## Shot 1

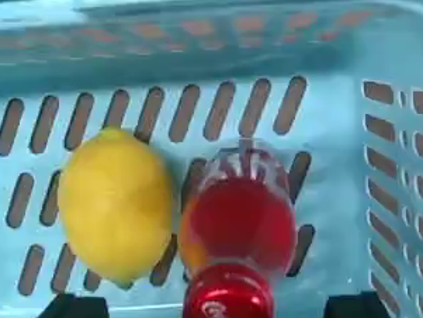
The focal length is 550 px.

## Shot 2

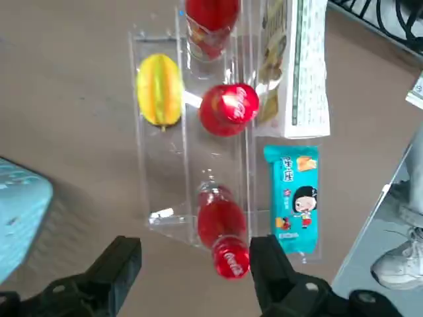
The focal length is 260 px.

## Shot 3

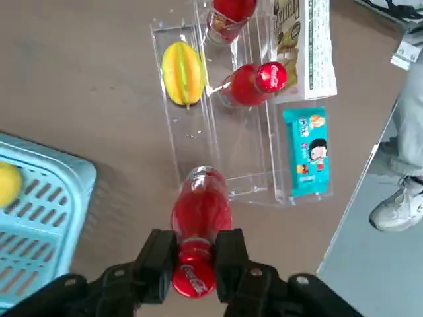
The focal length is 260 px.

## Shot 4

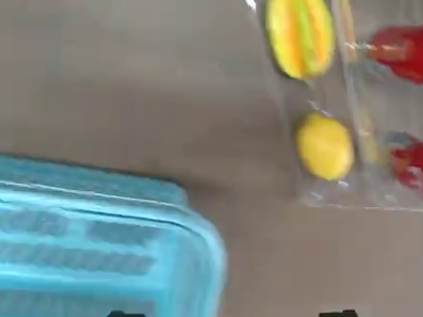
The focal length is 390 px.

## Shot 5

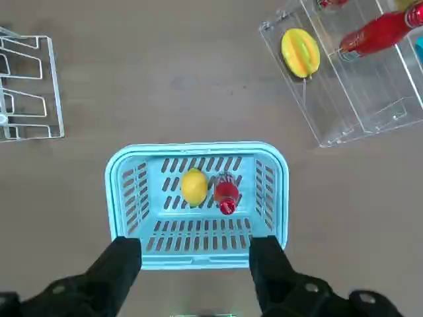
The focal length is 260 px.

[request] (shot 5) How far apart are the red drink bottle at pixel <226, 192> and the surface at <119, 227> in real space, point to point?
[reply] 207 mm.
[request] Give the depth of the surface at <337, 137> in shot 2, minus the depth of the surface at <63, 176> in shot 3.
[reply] 146 mm.
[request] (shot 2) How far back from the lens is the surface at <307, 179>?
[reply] 264 mm.
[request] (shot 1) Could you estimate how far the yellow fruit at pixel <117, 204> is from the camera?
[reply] 294 mm.
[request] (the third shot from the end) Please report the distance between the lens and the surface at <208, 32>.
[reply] 375 mm.
